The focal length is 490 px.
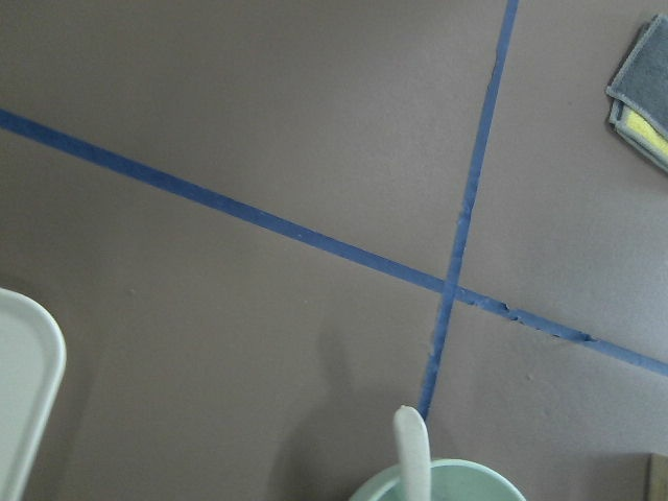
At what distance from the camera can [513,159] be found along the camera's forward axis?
1.245 ft

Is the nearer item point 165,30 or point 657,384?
point 165,30

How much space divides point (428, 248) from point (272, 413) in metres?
0.15

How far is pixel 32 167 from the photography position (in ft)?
0.88

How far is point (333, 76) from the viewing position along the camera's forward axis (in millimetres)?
336

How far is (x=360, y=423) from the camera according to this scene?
12.34 inches

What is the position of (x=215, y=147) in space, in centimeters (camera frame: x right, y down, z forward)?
(-7.4, -6.6, 30.4)

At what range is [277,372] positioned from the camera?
0.985ft

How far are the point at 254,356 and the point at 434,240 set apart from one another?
0.15m

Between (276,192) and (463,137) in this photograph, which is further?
(463,137)

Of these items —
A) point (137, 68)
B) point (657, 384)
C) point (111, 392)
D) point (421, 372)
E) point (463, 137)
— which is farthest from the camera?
point (657, 384)

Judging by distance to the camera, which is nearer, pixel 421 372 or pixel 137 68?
pixel 137 68

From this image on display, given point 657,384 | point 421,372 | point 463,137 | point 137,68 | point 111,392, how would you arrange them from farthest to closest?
1. point 657,384
2. point 463,137
3. point 421,372
4. point 137,68
5. point 111,392

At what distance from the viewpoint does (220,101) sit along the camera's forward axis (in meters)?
0.31

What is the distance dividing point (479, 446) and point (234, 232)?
224 mm

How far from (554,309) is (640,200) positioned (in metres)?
0.14

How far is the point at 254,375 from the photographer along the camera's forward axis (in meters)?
0.29

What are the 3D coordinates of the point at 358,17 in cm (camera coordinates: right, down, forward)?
(1.7, -17.0, 34.8)

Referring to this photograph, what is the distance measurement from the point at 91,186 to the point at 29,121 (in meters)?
0.05

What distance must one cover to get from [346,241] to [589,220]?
8.44 inches

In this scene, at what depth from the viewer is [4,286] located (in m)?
0.26

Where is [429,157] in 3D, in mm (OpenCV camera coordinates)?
(69, -70, 355)

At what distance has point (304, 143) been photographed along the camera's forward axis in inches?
12.74
